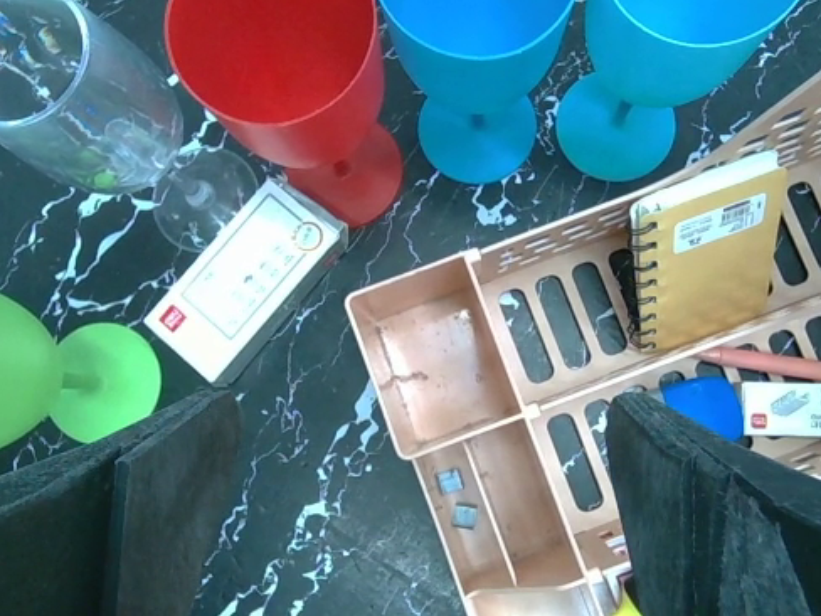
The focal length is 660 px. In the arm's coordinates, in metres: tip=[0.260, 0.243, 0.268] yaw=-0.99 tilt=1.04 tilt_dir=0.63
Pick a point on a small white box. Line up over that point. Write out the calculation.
Small white box: at (276, 248)
Spot straight below the gripper: (460, 422)
Gap right in the image ~ -0.102 m
Gap up in the image ~ 0.098 m
Image right, in the arm's axes = (cos(yaw), sin(yaw)) = (cos(-0.99), sin(-0.99)) = (0.549, -0.836)
Image up, in the arm's axes = (-sin(yaw), cos(yaw)) = (0.836, 0.549)
Move = gap right * image right + gap up * image up = -0.102 * (0.549, -0.836) + 0.098 * (0.836, 0.549) = (0.026, 0.139) m
Target = tip + move = (0.260, 0.243) + (0.026, 0.139) = (0.286, 0.382) m
Distance to move = sqrt(0.026**2 + 0.139**2) = 0.141 m
Lined up already (within 0.02 m)? 0.141 >= 0.02, so no
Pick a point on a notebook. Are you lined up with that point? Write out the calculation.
Notebook: at (704, 231)
Spot straight below the gripper: (460, 422)
Gap right in the image ~ 0.127 m
Gap up in the image ~ 0.094 m
Image right, in the arm's axes = (cos(yaw), sin(yaw)) = (cos(-0.99), sin(-0.99)) = (0.549, -0.836)
Image up, in the arm's axes = (-sin(yaw), cos(yaw)) = (0.836, 0.549)
Move = gap right * image right + gap up * image up = 0.127 * (0.549, -0.836) + 0.094 * (0.836, 0.549) = (0.148, -0.055) m
Target = tip + move = (0.260, 0.243) + (0.148, -0.055) = (0.408, 0.188) m
Distance to move = sqrt(0.148**2 + (-0.055)**2) = 0.158 m
Lined up (within 0.02 m)? 0.158 >= 0.02, so no
